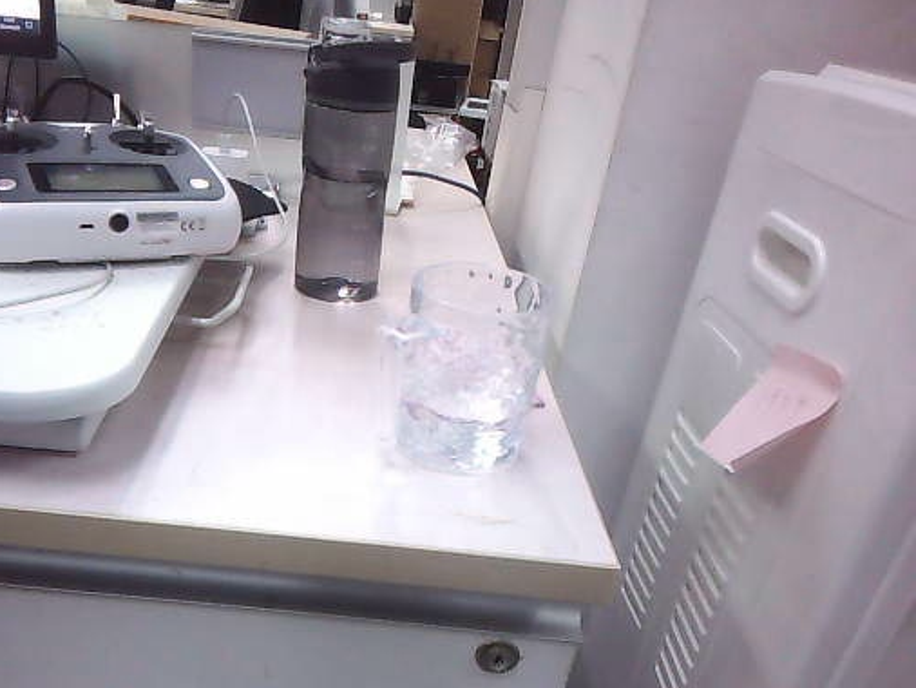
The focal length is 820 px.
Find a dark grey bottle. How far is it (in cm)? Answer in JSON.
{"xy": [353, 167], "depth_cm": 61.9}
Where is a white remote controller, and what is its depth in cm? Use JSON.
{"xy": [93, 185], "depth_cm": 50.5}
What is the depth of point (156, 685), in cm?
46.4
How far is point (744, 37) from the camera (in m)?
0.547
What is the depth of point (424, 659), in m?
0.448
